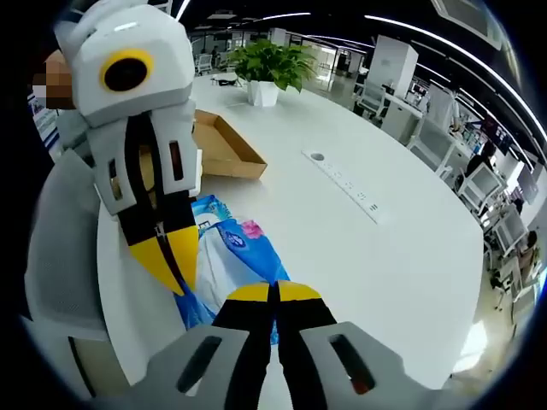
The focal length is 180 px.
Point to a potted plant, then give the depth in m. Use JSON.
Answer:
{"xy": [271, 68], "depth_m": 0.581}

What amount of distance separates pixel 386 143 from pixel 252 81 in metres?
0.649

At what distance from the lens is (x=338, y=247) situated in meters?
0.308

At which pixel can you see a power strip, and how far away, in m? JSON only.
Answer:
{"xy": [345, 184], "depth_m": 0.431}

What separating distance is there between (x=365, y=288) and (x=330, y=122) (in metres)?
0.674

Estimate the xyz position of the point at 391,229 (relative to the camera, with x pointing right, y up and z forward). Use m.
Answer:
(0.268, -0.062, 0.347)

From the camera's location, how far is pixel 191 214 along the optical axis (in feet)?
0.335

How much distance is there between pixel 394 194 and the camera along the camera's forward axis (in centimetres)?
43.3

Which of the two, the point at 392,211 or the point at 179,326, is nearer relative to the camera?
the point at 179,326

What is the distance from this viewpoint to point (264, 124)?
0.607m

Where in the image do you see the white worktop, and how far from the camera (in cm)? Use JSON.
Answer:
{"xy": [359, 257], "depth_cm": 29.6}

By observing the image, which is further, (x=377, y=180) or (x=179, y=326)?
(x=377, y=180)

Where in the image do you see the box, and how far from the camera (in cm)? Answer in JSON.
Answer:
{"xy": [225, 146], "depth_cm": 44.7}

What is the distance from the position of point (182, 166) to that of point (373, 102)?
3439mm

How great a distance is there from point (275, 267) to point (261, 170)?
268mm

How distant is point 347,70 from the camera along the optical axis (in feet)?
15.117

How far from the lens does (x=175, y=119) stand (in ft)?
0.308

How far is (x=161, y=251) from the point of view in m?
0.091

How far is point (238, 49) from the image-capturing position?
0.561 meters

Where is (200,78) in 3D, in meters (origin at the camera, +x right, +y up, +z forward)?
(-0.686, 1.152, 1.278)

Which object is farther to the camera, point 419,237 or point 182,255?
point 419,237
